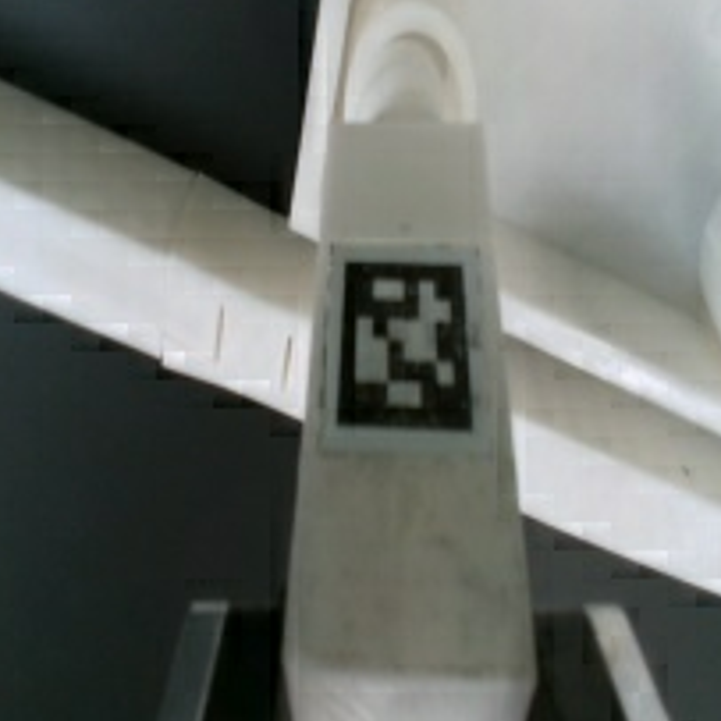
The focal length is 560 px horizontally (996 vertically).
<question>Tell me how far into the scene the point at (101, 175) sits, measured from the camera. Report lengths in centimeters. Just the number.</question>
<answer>16.0</answer>
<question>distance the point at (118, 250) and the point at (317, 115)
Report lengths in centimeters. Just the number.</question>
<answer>6.2</answer>
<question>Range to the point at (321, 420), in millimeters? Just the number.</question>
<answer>75</answer>
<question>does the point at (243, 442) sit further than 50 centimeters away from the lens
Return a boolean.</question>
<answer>False</answer>
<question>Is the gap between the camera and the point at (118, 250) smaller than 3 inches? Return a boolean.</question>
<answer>False</answer>
